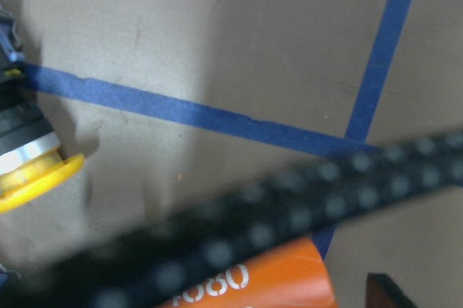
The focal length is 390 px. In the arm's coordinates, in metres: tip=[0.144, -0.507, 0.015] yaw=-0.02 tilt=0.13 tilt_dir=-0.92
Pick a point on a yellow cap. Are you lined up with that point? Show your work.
Yellow cap: pixel (40, 174)
Spot straight below the gripper: (243, 284)
Offset right in the picture ≈ -0.071 m
Offset up in the picture ≈ 0.053 m
Picture right, in the arm's axes = (cos(yaw), sin(yaw)) = (cos(-0.02), sin(-0.02)) = (1.000, -0.020)
Picture up, in the arm's axes = (-sin(yaw), cos(yaw)) = (0.020, 1.000)
Move = offset right · picture right + offset up · picture up = -0.071 · (1.000, -0.020) + 0.053 · (0.020, 1.000) = (-0.070, 0.054) m
Goal = tip + move = (0.144, -0.507) + (-0.070, 0.054) = (0.074, -0.453) m
Length of the move = √((-0.070)² + 0.054²) = 0.088 m
Lined up (within 0.02 m)? 0.088 ≥ 0.02, so no
